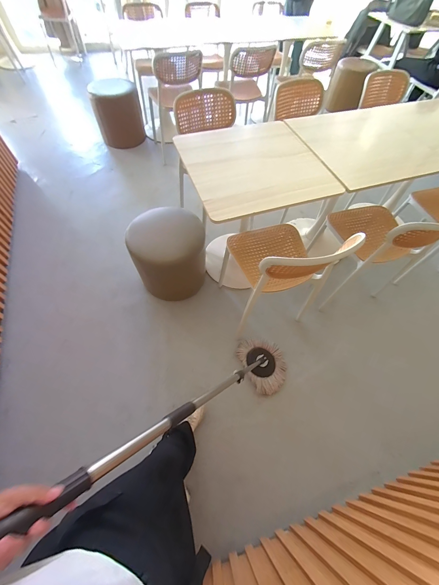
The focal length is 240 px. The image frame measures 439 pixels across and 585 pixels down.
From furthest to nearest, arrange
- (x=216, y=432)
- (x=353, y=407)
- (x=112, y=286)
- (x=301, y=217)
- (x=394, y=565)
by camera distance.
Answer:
(x=301, y=217)
(x=112, y=286)
(x=353, y=407)
(x=216, y=432)
(x=394, y=565)

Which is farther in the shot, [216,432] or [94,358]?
[94,358]

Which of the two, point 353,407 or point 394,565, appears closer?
point 394,565

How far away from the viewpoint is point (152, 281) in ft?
4.565

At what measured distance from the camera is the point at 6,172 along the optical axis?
2026mm

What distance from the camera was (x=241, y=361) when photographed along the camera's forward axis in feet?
4.468

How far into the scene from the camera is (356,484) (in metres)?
1.131

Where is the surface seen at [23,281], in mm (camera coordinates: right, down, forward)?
(-1267, -73, 1578)

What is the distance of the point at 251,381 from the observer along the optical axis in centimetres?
129.6

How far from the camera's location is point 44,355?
137.9 centimetres

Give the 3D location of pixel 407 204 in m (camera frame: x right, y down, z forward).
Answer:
(1.167, -0.544, 1.515)

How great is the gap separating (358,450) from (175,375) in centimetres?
100.2

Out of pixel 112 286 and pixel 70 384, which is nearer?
pixel 70 384

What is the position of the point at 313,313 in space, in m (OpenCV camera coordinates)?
(0.565, 0.127, 1.468)

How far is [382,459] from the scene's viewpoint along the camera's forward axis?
1193 mm

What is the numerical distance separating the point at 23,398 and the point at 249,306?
4.075ft

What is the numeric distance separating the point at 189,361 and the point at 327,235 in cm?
123.6

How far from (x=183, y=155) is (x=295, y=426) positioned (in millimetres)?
1434

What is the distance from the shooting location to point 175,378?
134.3cm

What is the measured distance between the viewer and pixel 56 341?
1.427 metres

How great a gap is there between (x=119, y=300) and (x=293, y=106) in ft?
5.390

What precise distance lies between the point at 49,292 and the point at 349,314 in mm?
2026

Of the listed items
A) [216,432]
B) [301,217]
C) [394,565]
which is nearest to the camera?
[394,565]
